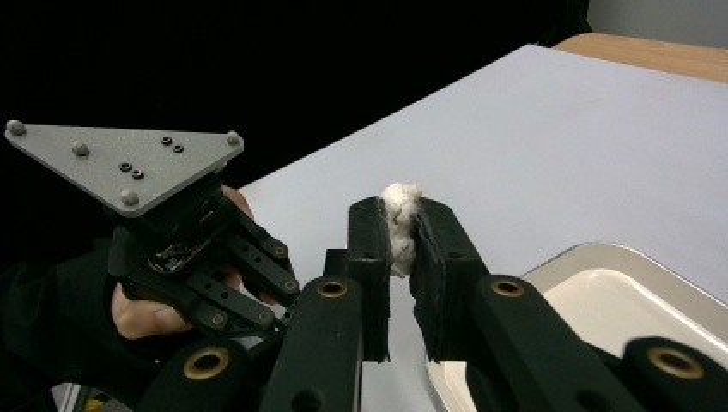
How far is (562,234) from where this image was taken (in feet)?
0.907

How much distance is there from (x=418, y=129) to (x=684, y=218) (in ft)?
0.933

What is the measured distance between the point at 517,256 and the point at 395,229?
0.202m

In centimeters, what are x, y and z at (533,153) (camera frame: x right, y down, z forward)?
(16.3, -5.0, 35.8)

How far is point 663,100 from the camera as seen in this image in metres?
0.352

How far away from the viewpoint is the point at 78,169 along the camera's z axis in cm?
16.5

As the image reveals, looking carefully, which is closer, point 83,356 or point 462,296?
point 462,296

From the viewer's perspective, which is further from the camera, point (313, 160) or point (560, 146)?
point (313, 160)

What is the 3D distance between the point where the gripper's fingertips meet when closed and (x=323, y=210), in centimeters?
29.7

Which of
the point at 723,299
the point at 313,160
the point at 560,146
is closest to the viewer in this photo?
the point at 723,299

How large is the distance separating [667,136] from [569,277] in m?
0.177

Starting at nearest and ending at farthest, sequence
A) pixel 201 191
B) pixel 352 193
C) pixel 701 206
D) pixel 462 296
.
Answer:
pixel 462 296
pixel 201 191
pixel 701 206
pixel 352 193

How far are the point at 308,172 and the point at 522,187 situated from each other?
261 mm

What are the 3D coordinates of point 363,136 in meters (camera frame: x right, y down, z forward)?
(0.000, -0.093, 0.504)

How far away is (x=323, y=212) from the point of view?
40.3 cm

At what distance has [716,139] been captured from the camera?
294 mm

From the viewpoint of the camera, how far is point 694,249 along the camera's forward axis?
0.234m

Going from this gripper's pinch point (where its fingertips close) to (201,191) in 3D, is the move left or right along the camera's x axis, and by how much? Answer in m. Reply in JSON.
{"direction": "left", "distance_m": 0.090}

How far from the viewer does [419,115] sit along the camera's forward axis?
1.623 ft

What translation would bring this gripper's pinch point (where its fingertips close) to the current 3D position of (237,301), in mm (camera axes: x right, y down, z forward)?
(-75, 44, 85)

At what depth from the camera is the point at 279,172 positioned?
0.506 metres

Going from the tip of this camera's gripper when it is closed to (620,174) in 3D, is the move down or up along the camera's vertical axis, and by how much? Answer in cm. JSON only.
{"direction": "up", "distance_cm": 3.2}

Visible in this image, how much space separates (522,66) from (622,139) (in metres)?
0.221

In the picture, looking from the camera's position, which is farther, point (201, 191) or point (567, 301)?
point (567, 301)

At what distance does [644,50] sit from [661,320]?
1.310 feet

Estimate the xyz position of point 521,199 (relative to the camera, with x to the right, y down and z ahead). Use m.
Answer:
(0.135, -0.005, 0.318)

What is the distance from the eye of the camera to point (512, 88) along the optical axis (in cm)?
47.0
